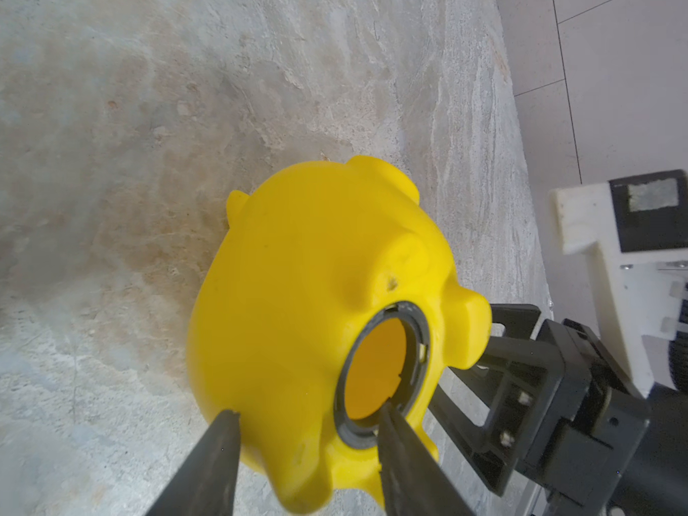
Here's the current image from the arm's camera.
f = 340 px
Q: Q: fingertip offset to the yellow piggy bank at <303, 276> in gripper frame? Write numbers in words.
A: zero centimetres left, three centimetres up and two centimetres forward
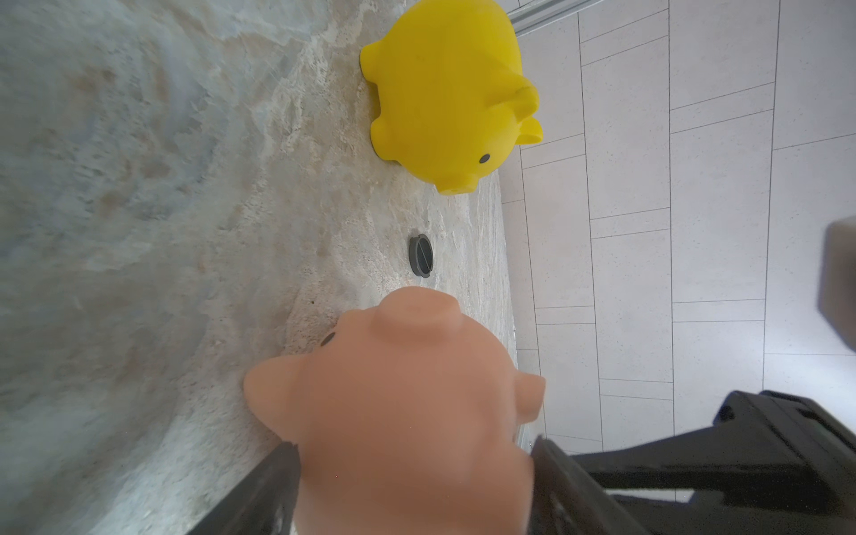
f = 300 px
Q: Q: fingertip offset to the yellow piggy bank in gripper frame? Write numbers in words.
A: two centimetres right, ten centimetres up and fifteen centimetres forward
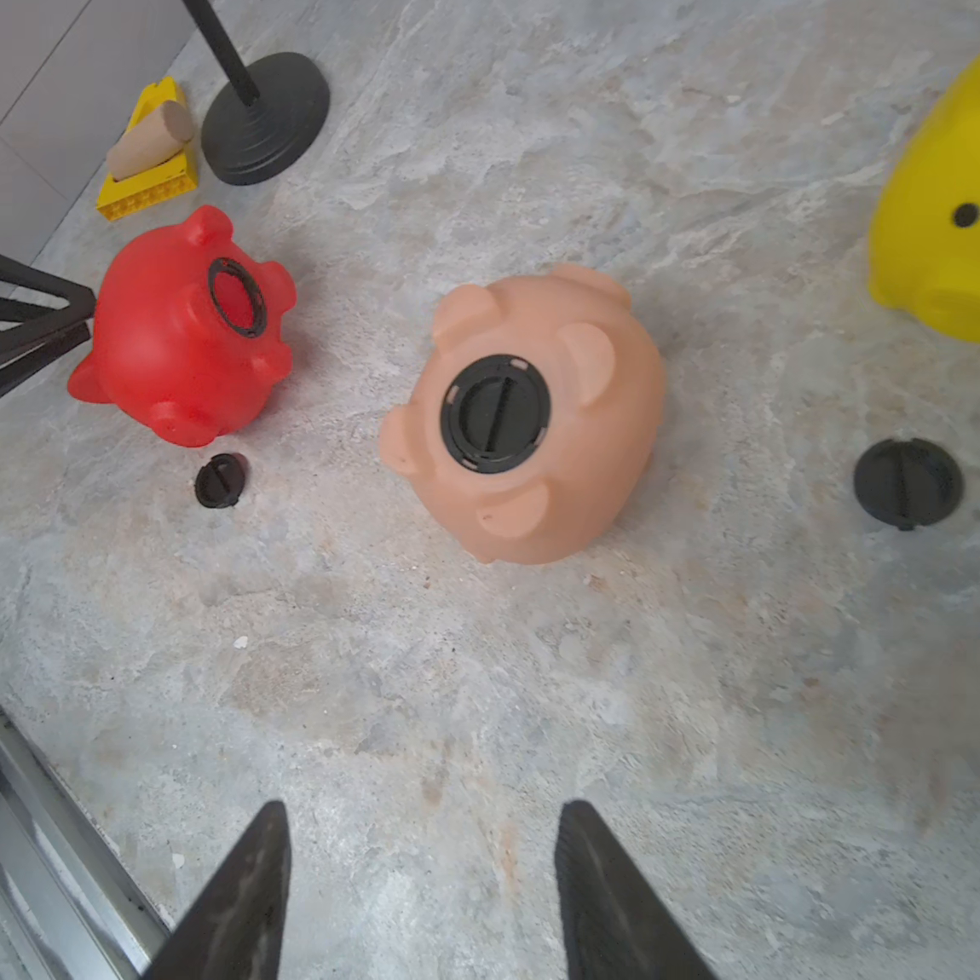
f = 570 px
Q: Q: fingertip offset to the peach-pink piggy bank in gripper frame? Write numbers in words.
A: four centimetres right, two centimetres up and fifteen centimetres forward
